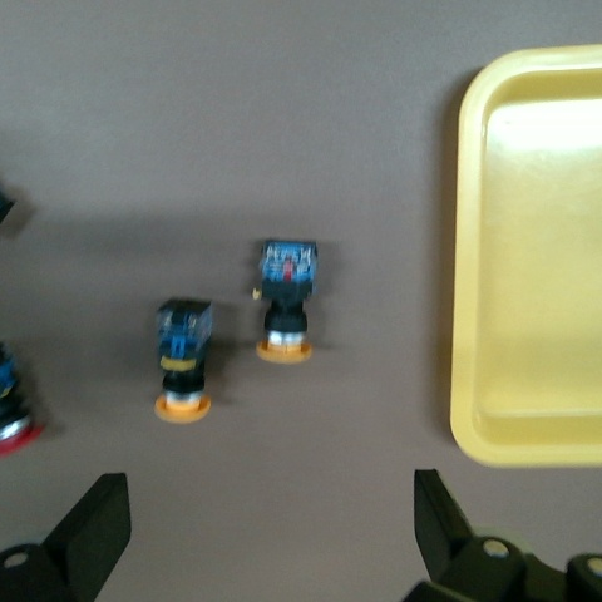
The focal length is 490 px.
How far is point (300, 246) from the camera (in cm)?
30.9
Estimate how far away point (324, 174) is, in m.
0.321
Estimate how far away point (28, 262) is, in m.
0.351
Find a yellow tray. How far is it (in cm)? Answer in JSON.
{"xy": [578, 272], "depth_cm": 32.6}
